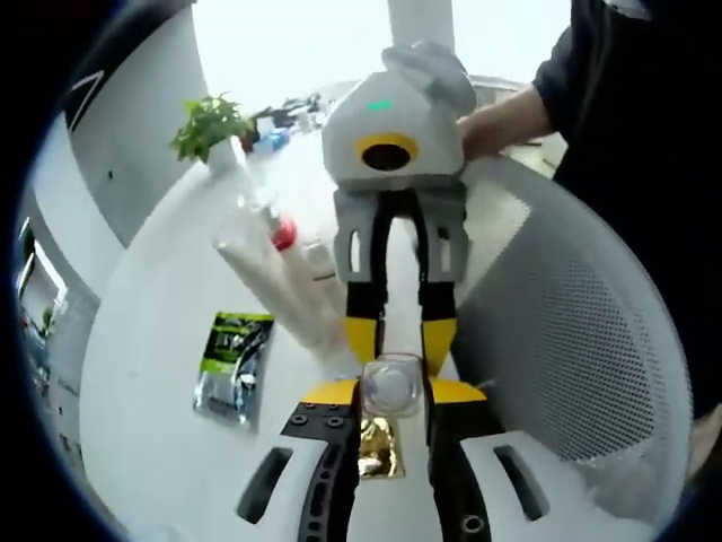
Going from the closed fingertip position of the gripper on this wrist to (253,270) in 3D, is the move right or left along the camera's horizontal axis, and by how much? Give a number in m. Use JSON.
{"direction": "left", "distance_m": 0.078}

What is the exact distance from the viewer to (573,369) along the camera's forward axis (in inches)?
5.71

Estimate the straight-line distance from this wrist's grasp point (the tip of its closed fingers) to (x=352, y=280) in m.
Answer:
0.056

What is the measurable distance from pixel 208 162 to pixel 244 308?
0.788 m

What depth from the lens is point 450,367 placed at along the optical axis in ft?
0.746

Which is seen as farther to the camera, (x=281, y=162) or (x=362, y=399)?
(x=281, y=162)

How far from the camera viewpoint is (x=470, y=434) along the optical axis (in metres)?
0.060

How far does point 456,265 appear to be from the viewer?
0.136 m

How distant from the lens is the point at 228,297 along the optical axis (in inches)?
12.64

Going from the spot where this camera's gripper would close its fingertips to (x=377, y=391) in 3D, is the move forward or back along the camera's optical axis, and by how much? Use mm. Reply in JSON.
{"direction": "back", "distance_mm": 22}

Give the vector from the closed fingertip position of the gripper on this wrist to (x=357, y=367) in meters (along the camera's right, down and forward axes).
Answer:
(-0.026, 0.043, 0.115)

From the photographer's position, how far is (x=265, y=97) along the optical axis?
1468 millimetres

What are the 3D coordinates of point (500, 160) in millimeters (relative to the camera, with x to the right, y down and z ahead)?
(124, -126, 213)

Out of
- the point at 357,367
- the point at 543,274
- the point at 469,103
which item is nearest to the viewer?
the point at 469,103

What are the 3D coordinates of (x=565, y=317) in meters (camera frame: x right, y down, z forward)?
(0.155, 0.034, 0.160)

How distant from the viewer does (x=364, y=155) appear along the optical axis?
9.9 cm

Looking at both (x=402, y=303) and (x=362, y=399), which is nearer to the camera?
(x=362, y=399)

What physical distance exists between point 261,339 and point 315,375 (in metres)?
0.091

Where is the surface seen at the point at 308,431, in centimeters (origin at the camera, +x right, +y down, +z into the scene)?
(-2.4, 4.9, 6.3)

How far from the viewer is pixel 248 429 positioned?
0.652 ft

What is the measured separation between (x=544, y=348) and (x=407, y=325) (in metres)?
0.148

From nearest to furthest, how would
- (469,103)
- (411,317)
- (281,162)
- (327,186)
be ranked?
(469,103)
(411,317)
(327,186)
(281,162)

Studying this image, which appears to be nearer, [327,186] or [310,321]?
[310,321]

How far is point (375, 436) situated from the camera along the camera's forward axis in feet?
0.628

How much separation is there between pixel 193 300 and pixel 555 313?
1.699 ft

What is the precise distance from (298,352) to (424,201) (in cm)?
21.7

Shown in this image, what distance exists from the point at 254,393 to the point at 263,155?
85.0 centimetres
